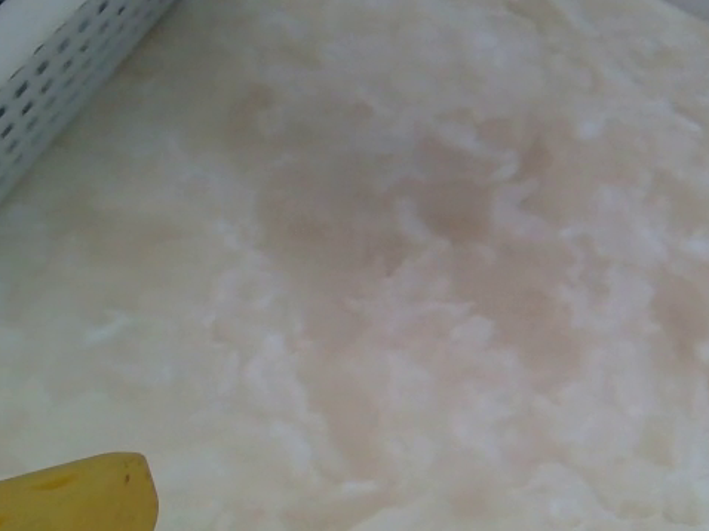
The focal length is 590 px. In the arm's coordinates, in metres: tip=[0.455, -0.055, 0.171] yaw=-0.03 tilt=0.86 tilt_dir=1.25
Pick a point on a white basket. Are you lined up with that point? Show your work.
White basket: at (39, 77)
Spot straight below the gripper: (321, 490)
Error right in the picture ~ -0.110 m
Error up in the picture ~ 0.125 m
Picture right, in the arm's axes = (cos(yaw), sin(yaw)) = (cos(-0.03), sin(-0.03)) = (1.000, -0.030)
Picture up, in the arm's axes = (-sin(yaw), cos(yaw)) = (0.030, 1.000)
Move = error right * picture right + error up * picture up = -0.110 * (1.000, -0.030) + 0.125 * (0.030, 1.000) = (-0.106, 0.128) m
New position = tip + move = (0.455, -0.055) + (-0.106, 0.128) = (0.349, 0.073) m
Length of the move = sqrt((-0.106)**2 + 0.128**2) = 0.166 m
Lined up (within 0.02 m)? 0.166 >= 0.02, so no
